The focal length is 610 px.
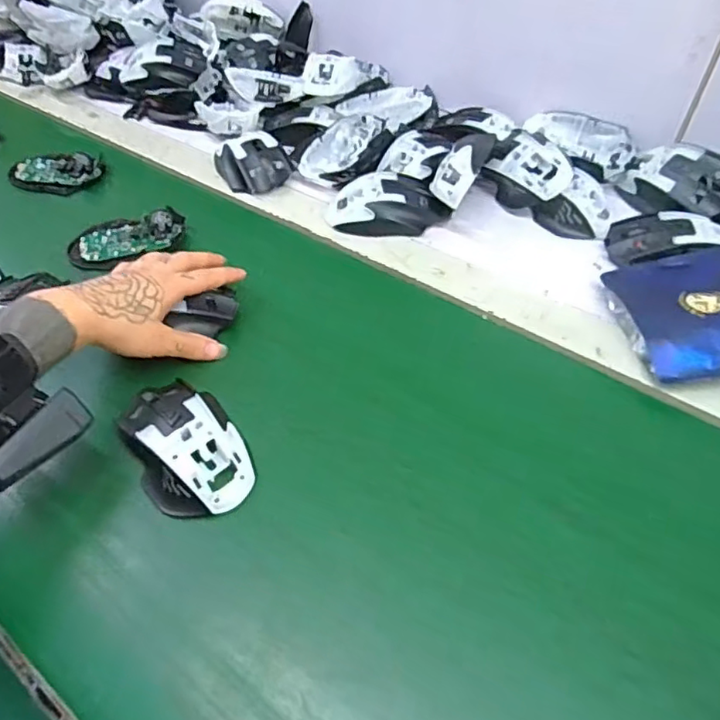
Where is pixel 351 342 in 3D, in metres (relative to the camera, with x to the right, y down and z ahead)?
(-0.009, -0.017, 0.517)

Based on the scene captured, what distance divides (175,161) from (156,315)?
0.316 metres

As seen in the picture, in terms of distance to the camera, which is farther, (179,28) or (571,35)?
(179,28)

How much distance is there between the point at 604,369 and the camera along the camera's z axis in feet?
1.644

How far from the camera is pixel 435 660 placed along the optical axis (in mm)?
368

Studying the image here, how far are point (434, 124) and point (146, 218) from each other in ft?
1.200

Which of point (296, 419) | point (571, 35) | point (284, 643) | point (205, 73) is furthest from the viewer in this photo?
point (205, 73)

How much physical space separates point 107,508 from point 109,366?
13.5 centimetres

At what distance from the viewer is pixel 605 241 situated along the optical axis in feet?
1.936

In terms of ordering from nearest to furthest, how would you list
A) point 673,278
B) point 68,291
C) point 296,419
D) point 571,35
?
1. point 68,291
2. point 296,419
3. point 673,278
4. point 571,35

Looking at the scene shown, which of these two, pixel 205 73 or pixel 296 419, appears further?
pixel 205 73

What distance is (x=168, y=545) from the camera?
0.402m

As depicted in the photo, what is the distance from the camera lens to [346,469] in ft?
1.471

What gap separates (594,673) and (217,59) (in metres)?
0.774

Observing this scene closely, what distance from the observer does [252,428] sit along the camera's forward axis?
459 millimetres

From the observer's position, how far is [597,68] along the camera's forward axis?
0.641 meters

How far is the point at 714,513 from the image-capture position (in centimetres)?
43.3

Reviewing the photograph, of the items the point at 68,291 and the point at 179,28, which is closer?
the point at 68,291

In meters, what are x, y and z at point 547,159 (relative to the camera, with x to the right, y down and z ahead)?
(0.182, -0.198, 0.599)

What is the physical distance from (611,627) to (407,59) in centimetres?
64.7

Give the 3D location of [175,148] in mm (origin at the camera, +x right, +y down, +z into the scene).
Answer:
(-229, -263, 708)

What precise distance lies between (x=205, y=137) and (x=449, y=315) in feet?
1.329

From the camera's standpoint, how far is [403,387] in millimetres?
491
